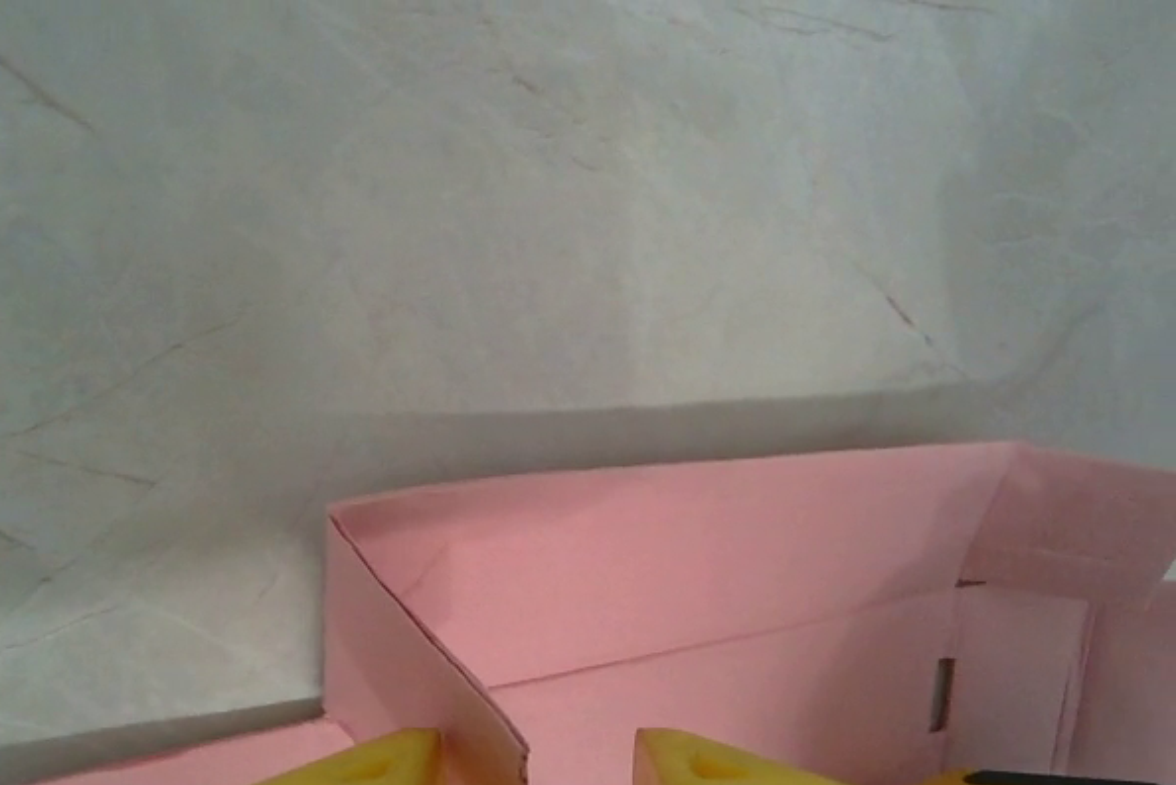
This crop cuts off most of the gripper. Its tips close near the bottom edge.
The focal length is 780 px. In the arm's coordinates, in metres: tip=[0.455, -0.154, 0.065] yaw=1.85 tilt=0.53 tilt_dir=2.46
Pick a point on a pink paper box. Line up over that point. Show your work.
Pink paper box: at (773, 608)
Going straight down, the gripper lands at: (431, 656)
Error right in the picture ≈ 0.072 m
Error up in the picture ≈ -0.003 m
Picture right, in the arm's axes = (cos(yaw), sin(yaw)) = (cos(1.85), sin(1.85)) = (-0.276, 0.961)
Picture up, in the arm's axes = (-sin(yaw), cos(yaw)) = (-0.961, -0.276)
Move = error right × picture right + error up × picture up = 0.072 × (-0.276, 0.961) + (-0.003) × (-0.961, -0.276) = (-0.017, 0.070) m
Goal = tip + move = (0.455, -0.154) + (-0.017, 0.070) = (0.438, -0.084) m
Distance to move = √((-0.017)² + 0.070²) = 0.072 m
Lined up already (within 0.02 m)? 0.072 ≥ 0.02, so no
